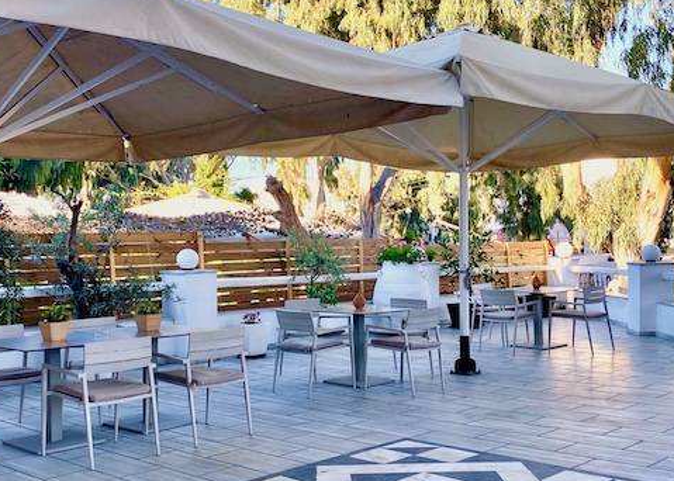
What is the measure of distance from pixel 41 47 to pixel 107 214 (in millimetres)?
3946

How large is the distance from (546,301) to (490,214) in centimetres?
906

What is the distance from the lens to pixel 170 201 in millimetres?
12525

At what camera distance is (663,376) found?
7.07 metres

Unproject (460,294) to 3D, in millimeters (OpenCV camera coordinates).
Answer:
(1076, 471, 7167)

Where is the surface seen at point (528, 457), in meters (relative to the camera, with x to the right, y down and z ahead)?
(1.03, 1.17, 4.43)

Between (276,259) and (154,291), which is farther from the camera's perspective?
(276,259)

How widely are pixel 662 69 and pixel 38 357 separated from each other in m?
7.21

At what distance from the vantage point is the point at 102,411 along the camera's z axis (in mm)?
6053

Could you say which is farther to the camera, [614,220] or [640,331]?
[614,220]

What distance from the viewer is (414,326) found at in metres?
6.27

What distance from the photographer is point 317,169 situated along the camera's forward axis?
19885 millimetres

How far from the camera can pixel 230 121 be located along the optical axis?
588 centimetres

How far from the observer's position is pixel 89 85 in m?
4.40

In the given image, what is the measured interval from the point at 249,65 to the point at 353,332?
359 centimetres

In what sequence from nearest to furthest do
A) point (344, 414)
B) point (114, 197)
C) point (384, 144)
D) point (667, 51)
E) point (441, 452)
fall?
1. point (441, 452)
2. point (344, 414)
3. point (384, 144)
4. point (667, 51)
5. point (114, 197)

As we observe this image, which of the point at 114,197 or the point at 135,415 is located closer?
the point at 135,415

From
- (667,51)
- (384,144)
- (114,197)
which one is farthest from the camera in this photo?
(114,197)

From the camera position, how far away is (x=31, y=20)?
9.62 feet

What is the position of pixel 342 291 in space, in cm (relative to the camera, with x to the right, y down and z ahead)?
(8, 72, 1162)

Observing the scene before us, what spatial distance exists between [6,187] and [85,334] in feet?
36.1

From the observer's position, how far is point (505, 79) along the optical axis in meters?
5.21

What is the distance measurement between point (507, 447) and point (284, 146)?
3277 mm
